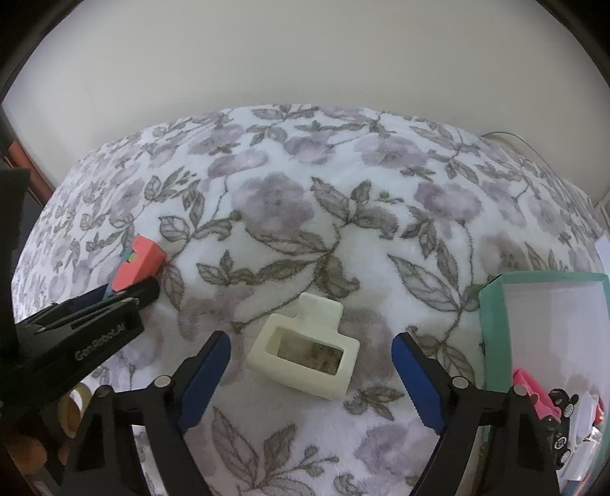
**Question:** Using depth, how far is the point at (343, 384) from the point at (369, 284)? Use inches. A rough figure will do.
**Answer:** 3 inches

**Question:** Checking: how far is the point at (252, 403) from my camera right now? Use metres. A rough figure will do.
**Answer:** 0.12 metres

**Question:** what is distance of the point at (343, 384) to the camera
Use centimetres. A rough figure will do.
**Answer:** 10 centimetres

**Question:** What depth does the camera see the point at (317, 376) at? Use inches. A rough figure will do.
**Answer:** 4 inches

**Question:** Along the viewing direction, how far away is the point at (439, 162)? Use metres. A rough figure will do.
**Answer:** 0.20 metres

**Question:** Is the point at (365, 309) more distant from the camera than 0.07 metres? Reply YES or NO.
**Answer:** YES

